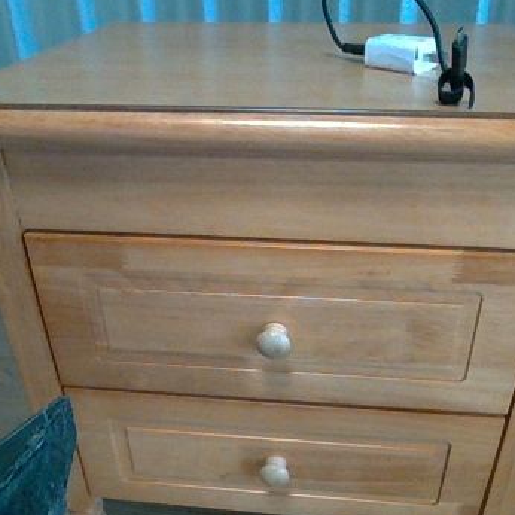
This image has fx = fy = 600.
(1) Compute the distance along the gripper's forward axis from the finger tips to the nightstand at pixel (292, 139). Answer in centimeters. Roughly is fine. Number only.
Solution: 28
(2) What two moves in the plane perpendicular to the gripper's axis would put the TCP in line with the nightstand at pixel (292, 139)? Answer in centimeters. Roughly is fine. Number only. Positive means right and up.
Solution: [1, -4]
